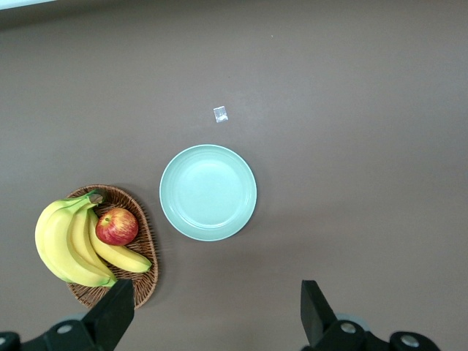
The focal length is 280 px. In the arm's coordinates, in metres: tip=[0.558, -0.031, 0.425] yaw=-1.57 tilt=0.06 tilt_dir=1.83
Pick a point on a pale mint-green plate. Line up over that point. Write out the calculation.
Pale mint-green plate: pixel (207, 186)
Where the gripper would land: (243, 187)
Offset right in the picture: about -0.076 m
Offset up in the picture: about 0.001 m
Picture right, in the arm's axes = (cos(yaw), sin(yaw)) = (cos(-1.57), sin(-1.57)) = (0.001, -1.000)
Picture up, in the arm's axes = (-sin(yaw), cos(yaw)) = (1.000, 0.001)
Move = offset right * picture right + offset up * picture up = -0.076 * (0.001, -1.000) + 0.001 * (1.000, 0.001) = (0.001, 0.076) m
Goal = tip + move = (0.558, -0.031) + (0.001, 0.076) = (0.559, 0.045) m
Distance to move = sqrt(0.001^2 + 0.076^2) = 0.076 m
Lined up before the move (within 0.02 m)? 0.076 >= 0.02, so no
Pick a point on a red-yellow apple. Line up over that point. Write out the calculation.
Red-yellow apple: pixel (118, 226)
Where the gripper would land: (243, 187)
Offset right in the picture: about -0.242 m
Offset up in the picture: about -0.065 m
Picture right, in the arm's axes = (cos(yaw), sin(yaw)) = (cos(-1.57), sin(-1.57)) = (0.001, -1.000)
Picture up, in the arm's axes = (-sin(yaw), cos(yaw)) = (1.000, 0.001)
Move = offset right * picture right + offset up * picture up = -0.242 * (0.001, -1.000) + (-0.065) * (1.000, 0.001) = (-0.065, 0.242) m
Goal = tip + move = (0.558, -0.031) + (-0.065, 0.242) = (0.493, 0.211) m
Distance to move = sqrt((-0.065)^2 + 0.242^2) = 0.251 m
Lined up before the move (within 0.02 m)? 0.251 >= 0.02, so no
